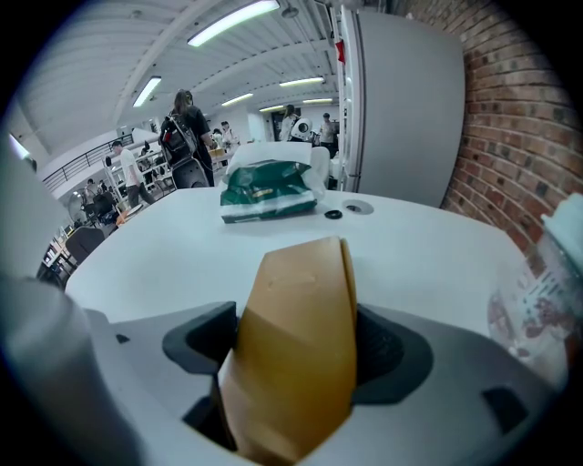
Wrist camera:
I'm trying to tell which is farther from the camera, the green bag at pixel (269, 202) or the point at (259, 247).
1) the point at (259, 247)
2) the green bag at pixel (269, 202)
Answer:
2
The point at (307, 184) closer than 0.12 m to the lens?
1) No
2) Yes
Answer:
1
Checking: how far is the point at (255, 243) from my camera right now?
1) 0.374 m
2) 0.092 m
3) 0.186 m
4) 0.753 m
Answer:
3
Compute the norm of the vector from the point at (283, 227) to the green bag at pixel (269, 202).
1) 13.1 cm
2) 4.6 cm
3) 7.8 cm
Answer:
2
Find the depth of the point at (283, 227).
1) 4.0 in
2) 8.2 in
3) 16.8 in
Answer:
2
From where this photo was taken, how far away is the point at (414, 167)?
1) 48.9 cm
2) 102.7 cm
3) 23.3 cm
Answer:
1
